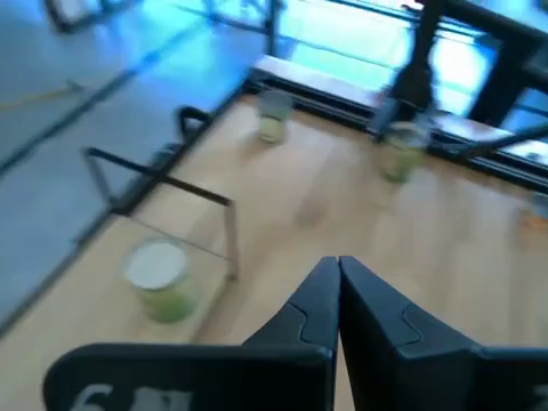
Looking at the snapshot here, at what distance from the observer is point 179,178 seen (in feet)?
2.27

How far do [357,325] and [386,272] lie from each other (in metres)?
0.54

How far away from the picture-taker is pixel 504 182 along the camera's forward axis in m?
0.73

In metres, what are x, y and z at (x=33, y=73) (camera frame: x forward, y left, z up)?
(2.343, 1.457, 0.802)

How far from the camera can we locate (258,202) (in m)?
0.67

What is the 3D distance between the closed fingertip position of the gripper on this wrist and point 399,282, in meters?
0.51

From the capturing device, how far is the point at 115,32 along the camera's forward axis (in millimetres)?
2729

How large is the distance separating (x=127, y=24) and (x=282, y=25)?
1192mm

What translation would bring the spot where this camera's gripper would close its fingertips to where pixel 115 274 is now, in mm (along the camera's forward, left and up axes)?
(408, 232, -74)

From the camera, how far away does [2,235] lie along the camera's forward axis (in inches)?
62.73

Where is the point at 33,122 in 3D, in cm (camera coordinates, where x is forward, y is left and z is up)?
(206.4, 128.4, 44.3)

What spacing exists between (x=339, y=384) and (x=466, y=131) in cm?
63.1

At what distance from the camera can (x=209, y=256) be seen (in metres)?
0.54

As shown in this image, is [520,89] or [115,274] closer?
[115,274]

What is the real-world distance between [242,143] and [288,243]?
25.7 centimetres

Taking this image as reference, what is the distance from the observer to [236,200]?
2.190 feet

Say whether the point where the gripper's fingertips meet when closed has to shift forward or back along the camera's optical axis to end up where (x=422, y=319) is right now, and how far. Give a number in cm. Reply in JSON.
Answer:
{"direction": "back", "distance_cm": 4.3}

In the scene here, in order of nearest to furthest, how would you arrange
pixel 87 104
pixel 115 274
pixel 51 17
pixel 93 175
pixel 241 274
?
pixel 115 274 → pixel 241 274 → pixel 93 175 → pixel 87 104 → pixel 51 17

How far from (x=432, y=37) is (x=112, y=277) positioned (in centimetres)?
62.1

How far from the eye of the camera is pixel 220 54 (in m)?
2.64

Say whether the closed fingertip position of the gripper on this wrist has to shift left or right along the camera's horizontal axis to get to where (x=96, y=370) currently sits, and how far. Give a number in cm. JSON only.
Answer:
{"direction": "left", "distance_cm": 3.5}

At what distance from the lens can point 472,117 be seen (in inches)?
41.64

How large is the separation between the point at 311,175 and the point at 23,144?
1.84 m

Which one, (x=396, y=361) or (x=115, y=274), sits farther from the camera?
(x=115, y=274)

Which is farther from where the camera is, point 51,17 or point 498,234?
point 51,17

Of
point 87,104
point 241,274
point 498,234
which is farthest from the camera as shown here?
point 87,104

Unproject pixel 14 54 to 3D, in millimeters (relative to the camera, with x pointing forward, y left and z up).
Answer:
(2460, 1646, 962)
